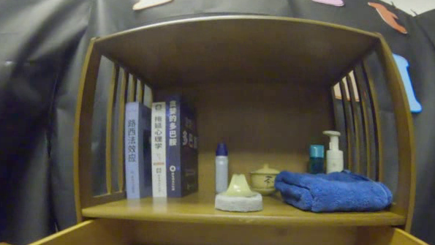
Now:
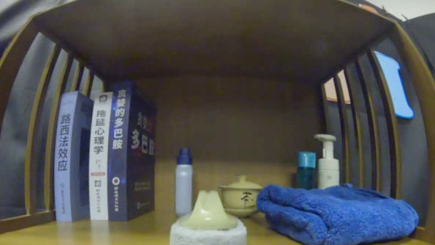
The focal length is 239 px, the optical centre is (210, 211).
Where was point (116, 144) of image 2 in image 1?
[172, 142]
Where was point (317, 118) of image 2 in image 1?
[328, 115]
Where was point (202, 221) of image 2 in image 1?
[235, 191]
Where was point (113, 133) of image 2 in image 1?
[169, 134]
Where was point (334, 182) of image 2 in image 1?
[338, 168]
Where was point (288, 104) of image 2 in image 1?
[303, 105]
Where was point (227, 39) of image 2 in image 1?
[249, 57]
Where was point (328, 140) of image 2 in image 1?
[334, 135]
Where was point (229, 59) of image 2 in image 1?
[253, 71]
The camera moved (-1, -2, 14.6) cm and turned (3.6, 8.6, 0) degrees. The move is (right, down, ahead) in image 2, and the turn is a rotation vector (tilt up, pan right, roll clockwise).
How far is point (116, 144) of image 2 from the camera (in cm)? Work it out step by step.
In image 1: (172, 142)
Lens distortion: too large to triangulate
Estimated depth: about 34.5 cm
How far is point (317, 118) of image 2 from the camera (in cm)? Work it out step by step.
In image 1: (328, 115)
Lens distortion: too large to triangulate
Estimated depth: about 49.2 cm
